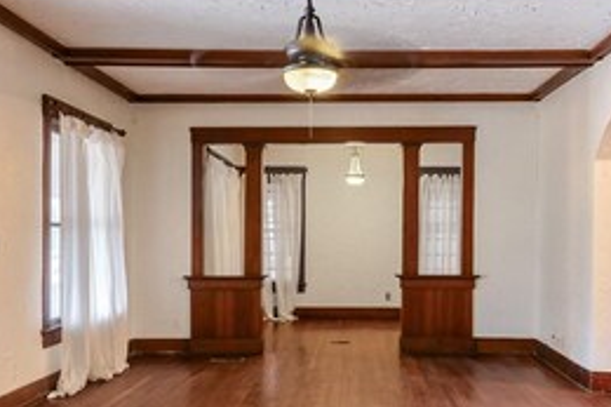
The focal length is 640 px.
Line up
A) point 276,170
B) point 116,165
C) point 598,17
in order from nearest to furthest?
point 598,17 < point 116,165 < point 276,170

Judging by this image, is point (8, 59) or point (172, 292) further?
point (172, 292)

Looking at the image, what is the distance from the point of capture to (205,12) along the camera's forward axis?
14.4 ft

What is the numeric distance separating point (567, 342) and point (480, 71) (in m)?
2.58

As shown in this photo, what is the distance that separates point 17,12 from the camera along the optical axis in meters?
4.58

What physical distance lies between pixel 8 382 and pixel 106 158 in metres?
2.22

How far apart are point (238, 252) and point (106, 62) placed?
132 inches

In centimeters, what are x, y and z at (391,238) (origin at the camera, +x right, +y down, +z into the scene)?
(146, 61, 1047)

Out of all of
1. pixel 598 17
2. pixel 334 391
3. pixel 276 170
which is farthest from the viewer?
pixel 276 170

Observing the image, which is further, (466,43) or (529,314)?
(529,314)

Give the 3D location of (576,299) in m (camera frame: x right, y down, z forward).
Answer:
(2.39, 0.85, 5.37)

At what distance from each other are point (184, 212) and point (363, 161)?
4.37 metres

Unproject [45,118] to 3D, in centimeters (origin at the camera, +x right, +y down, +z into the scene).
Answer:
(-199, -63, 521)

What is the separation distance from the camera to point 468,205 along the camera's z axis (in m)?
6.77

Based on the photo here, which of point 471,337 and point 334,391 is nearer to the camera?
point 334,391

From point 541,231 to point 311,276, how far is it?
4.74 metres

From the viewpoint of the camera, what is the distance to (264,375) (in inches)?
233

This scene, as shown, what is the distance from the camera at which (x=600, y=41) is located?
4.77 m

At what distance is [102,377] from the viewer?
566 centimetres

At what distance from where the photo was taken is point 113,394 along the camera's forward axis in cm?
519

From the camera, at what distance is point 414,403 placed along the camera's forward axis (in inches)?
187

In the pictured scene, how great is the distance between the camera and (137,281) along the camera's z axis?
6997 millimetres

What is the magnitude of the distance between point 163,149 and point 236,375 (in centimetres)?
260
